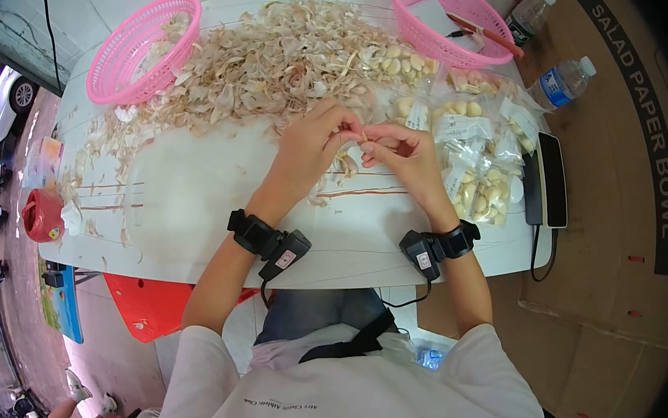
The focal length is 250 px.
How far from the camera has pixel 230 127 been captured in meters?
0.333

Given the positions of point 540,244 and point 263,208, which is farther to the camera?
point 540,244

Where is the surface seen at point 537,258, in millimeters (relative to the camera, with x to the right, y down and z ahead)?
(390, 86, 355)

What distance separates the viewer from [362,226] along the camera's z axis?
34.3 cm

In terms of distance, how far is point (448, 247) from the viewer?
285 millimetres

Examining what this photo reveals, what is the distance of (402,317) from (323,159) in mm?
1024

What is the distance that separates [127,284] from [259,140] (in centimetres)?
58.8

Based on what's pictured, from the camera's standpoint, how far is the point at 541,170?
0.314m

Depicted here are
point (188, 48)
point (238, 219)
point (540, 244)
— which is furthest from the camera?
point (540, 244)

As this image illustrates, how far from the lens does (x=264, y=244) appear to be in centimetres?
27.9

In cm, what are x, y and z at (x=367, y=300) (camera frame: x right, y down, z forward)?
(7.5, 19.7, 51.7)

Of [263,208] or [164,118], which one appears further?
[164,118]

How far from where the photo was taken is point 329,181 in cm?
34.4

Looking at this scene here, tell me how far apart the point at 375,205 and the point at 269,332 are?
1.081 feet

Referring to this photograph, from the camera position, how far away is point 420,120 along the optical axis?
1.091 feet

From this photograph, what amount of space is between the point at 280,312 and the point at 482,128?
0.473 m

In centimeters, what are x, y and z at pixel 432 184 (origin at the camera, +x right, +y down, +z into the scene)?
(11.1, -2.8, 26.8)

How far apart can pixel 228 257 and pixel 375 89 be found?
0.320 m

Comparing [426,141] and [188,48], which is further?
[188,48]

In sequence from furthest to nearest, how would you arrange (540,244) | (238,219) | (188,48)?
(540,244), (188,48), (238,219)

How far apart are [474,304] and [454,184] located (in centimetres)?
17.0

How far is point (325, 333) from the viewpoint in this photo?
1.401 feet

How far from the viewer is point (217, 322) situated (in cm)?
28.2
